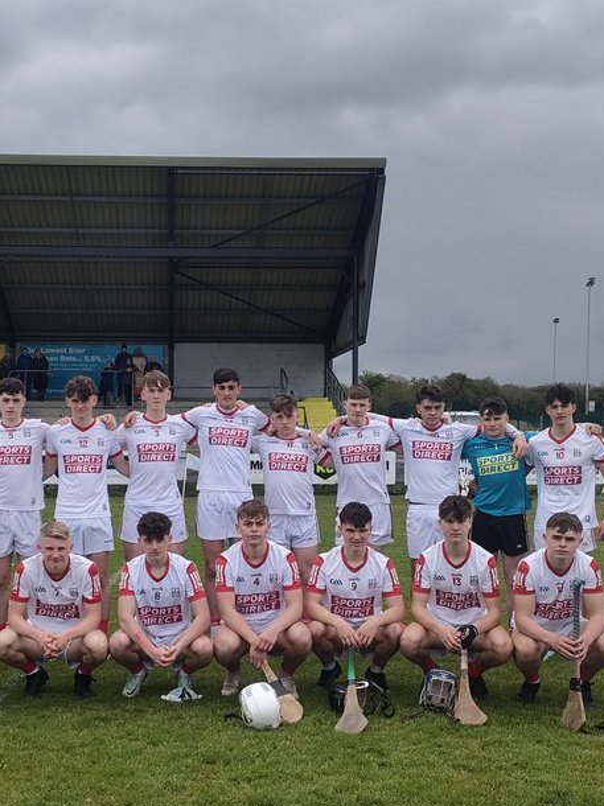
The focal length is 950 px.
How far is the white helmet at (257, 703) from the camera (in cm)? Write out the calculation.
Edge pixels: (261, 681), (260, 730)
Actual size ≈ 28.7 cm
Size in the image = √((261 − 260)² + (730 − 681)²) = 49 px
Distance from the camera = focal length × actual size ÷ size in the image = 950 × 28.7 ÷ 49 = 556.4 cm
